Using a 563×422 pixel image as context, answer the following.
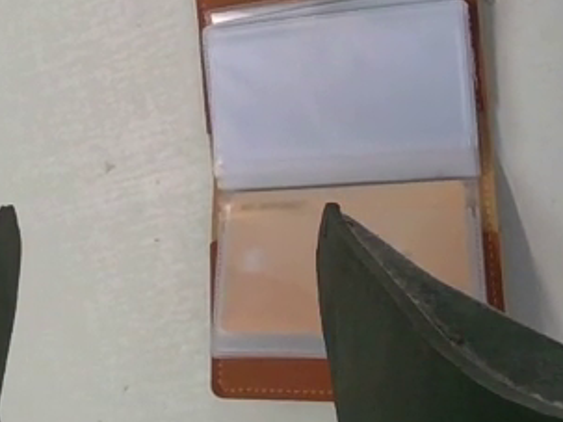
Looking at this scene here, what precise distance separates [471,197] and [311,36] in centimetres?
8.0

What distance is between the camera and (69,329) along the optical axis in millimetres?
348

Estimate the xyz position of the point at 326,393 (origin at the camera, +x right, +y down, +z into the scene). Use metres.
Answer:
(0.014, 0.062, 0.287)

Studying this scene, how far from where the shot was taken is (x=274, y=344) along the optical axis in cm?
28.6

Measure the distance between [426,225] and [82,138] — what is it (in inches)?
5.77

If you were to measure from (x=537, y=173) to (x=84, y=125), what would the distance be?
178 mm

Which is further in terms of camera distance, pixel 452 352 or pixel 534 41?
pixel 534 41

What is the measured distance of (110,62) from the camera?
0.326 metres

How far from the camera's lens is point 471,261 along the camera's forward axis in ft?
0.910

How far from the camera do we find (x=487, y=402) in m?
0.075

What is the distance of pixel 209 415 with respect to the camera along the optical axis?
13.22 inches

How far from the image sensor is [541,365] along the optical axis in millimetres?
86

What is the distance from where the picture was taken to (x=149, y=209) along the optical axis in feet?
1.085

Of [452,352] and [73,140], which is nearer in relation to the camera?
[452,352]

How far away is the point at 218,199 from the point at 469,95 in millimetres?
101

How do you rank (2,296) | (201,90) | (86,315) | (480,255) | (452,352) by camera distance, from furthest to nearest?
(86,315) > (201,90) > (480,255) > (2,296) > (452,352)

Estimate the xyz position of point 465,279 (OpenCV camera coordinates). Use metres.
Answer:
(0.059, 0.022, 0.276)

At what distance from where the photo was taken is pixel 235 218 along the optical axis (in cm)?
30.9

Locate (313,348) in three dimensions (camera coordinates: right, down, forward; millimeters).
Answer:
(9, 46, 281)

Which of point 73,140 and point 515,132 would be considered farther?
point 73,140

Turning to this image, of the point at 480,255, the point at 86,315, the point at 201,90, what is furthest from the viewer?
the point at 86,315

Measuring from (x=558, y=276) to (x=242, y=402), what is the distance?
5.09 inches

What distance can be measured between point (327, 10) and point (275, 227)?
82mm
